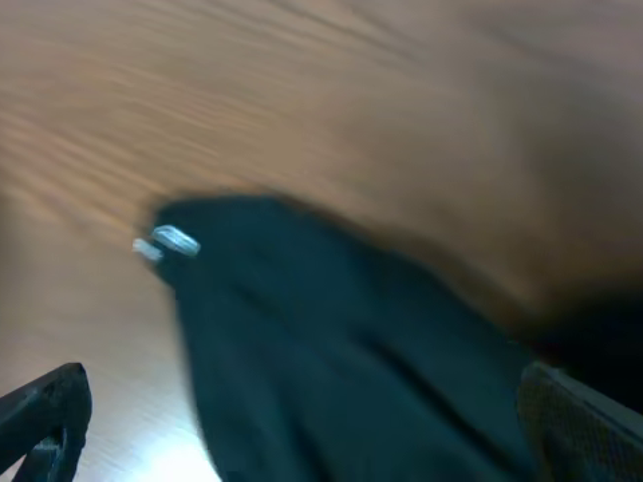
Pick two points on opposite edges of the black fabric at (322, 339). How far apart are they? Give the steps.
Physical size ≈ 19.9 cm
Edges: (185, 339), (505, 339)
Size in the image = 505 - 185 = 320 px
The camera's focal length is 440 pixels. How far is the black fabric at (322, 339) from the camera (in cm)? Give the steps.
Distance = focal length · physical size / size in the image = 440 · 19.9 / 320 = 27.4 cm
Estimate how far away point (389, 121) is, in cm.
30.5
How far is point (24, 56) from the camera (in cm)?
35.7
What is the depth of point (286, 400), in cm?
26.5
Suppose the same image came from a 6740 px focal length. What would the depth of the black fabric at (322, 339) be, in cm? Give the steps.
Distance = focal length · physical size / size in the image = 6740 · 19.9 / 320 = 419.1 cm
